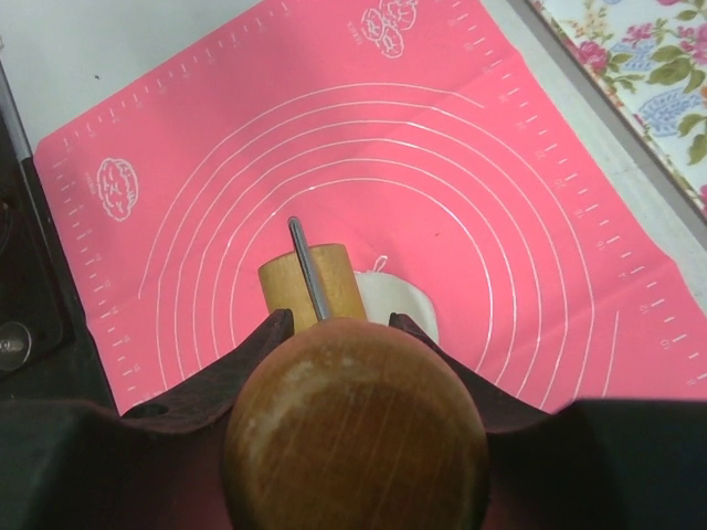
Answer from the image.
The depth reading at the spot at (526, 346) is 24.2 centimetres.
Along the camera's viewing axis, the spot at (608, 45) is 25.8 centimetres out.
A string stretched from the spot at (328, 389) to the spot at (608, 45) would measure 27.3 centimetres.
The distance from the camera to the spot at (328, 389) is 6.8 centimetres.
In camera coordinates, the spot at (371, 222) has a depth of 27.0 centimetres.
